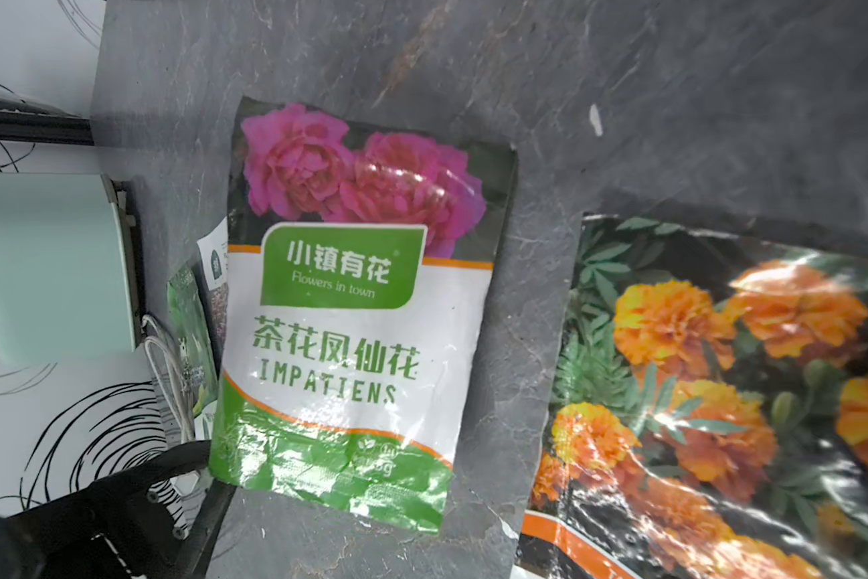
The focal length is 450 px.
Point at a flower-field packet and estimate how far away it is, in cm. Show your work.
Position in the image: (364, 213)
Opposite edges: (305, 499), (380, 129)
Apparent size = √((380 - 305)² + (499 - 129)²) = 378 px
Physical size ≈ 14.0 cm
Distance = focal length · physical size / apparent size = 450 · 14.0 / 378 = 16.7 cm
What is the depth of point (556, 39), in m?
0.140
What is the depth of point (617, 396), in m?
0.142
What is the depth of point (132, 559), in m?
0.205
